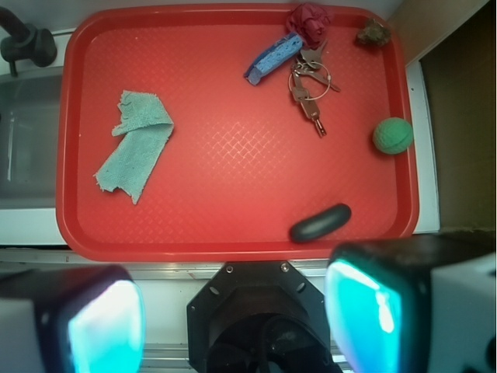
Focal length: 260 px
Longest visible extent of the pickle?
7.6 centimeters
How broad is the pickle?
2.5 centimeters
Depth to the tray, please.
30.1 centimeters
